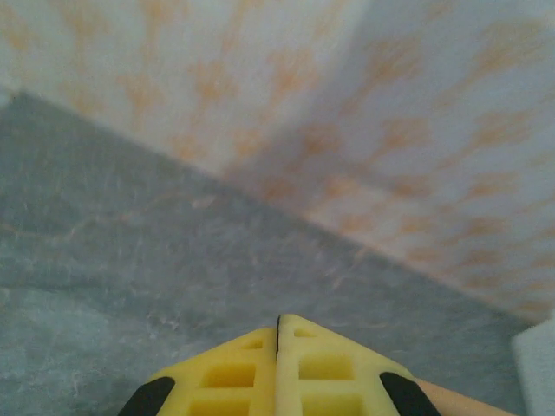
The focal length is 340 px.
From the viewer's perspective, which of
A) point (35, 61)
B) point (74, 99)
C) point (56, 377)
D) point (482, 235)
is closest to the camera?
point (56, 377)

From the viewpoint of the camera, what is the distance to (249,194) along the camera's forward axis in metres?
0.530

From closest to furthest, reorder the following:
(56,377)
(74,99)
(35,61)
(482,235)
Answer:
(56,377) → (35,61) → (74,99) → (482,235)

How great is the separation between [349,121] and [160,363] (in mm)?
345

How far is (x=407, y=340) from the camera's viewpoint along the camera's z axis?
0.540 meters

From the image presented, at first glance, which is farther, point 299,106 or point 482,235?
point 482,235

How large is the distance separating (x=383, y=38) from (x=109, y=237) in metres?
0.369

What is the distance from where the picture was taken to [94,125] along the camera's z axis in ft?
1.536

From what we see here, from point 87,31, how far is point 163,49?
3.24 inches

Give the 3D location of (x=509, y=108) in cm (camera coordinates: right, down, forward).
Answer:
(23.2, -9.8, 33.1)

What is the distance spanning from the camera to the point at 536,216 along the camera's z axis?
0.451 m

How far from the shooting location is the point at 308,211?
0.544 metres

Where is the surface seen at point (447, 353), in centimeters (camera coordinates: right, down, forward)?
(29.2, 24.1, 56.5)

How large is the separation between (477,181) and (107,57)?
0.459 m

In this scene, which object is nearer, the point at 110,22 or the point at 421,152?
the point at 110,22

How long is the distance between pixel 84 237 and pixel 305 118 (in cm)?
29.6

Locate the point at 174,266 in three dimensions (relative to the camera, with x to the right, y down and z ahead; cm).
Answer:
(-12.5, 7.3, 43.4)

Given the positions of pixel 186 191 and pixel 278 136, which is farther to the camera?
pixel 186 191

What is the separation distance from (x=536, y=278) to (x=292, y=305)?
435 mm

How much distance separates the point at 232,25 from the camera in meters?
0.318

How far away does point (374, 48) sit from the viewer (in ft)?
1.013

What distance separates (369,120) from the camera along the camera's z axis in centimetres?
37.8

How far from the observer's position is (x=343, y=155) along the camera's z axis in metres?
0.429
